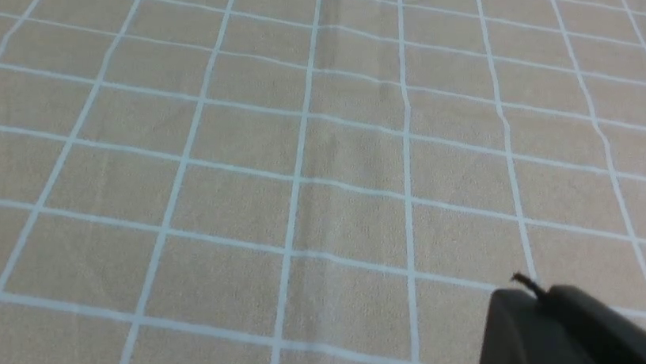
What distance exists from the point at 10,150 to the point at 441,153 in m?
0.187

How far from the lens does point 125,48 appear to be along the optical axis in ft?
1.107

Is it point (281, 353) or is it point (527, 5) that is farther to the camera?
point (527, 5)

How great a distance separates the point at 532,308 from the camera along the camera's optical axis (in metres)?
0.110

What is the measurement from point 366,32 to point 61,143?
184 millimetres

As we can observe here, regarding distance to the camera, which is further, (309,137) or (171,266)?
(309,137)

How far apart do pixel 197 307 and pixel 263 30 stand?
0.180 meters

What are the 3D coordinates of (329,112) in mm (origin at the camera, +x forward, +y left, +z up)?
(337, -3, 33)

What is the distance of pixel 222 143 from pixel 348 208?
6.1cm

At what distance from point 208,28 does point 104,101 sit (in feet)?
0.266

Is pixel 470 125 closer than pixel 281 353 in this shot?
No

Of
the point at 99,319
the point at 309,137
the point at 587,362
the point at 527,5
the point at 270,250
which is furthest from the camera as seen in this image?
the point at 527,5

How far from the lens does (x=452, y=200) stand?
31.3 cm

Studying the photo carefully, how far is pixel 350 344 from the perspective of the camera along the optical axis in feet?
0.813

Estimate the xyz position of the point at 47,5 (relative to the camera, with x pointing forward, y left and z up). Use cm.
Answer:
(35.0, 13.9, 8.9)

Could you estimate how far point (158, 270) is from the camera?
0.250m

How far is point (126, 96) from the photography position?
1.027 ft

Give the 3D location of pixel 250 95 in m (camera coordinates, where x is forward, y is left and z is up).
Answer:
(0.333, 0.034, 0.041)

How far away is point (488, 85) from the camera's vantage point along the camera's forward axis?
1.258 feet

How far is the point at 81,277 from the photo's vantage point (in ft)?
0.789

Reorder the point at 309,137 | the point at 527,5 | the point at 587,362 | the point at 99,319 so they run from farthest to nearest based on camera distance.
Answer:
the point at 527,5 → the point at 309,137 → the point at 99,319 → the point at 587,362

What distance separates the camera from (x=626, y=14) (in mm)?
477

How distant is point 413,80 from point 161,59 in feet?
0.422
